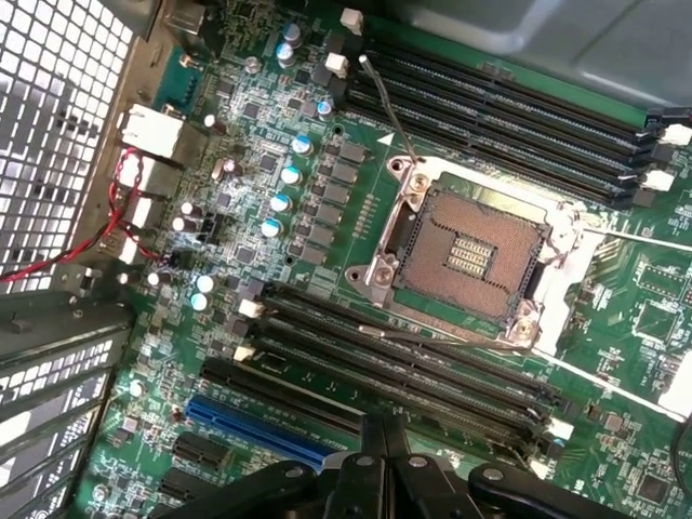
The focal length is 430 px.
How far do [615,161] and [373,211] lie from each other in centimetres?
11.4

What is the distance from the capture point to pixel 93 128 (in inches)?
6.64

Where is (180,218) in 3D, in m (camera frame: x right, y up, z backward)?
(-0.078, 0.021, -0.200)

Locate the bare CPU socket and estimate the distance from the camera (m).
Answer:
[465,254], 0.203 m

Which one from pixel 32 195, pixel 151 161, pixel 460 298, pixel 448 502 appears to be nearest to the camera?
pixel 448 502

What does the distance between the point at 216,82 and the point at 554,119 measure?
16.2 cm

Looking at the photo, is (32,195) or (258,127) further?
(258,127)

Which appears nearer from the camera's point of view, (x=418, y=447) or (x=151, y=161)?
(x=151, y=161)

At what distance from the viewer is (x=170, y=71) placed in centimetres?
19.8

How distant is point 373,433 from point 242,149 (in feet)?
0.479

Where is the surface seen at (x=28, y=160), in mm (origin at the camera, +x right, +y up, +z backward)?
(-109, 36, -144)

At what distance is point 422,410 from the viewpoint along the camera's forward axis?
0.670ft

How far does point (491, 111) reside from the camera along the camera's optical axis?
0.641ft

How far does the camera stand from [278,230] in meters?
0.200

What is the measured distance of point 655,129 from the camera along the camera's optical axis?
0.182m

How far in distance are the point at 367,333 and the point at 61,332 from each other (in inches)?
5.14

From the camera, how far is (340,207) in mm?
206

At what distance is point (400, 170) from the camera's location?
20.3 cm
